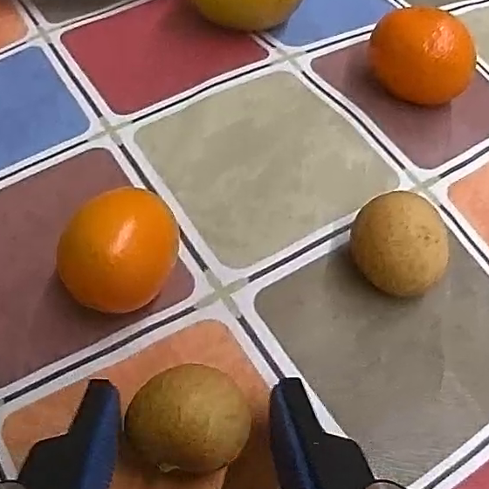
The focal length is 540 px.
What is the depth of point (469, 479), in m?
0.12
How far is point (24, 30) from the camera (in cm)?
22.6
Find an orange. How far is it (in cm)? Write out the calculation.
Position in the image: (115, 257)
Edge pixels: (85, 305), (151, 192)
Size in pixels = √((151 − 85)² + (305 − 192)²) = 131 px
True size ≈ 3.4 cm
Distance from the camera = focal length × true size / size in pixels = 540 × 3.4 / 131 = 14.0 cm
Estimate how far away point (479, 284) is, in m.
0.15
